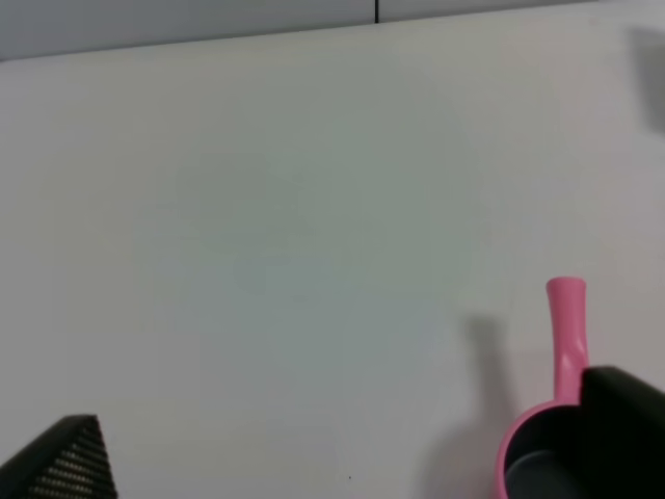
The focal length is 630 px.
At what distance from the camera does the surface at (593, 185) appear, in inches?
19.7 inches
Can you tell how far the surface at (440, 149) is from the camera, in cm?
54.2 centimetres
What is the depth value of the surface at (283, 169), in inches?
21.1 inches
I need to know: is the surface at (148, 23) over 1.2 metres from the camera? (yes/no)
no
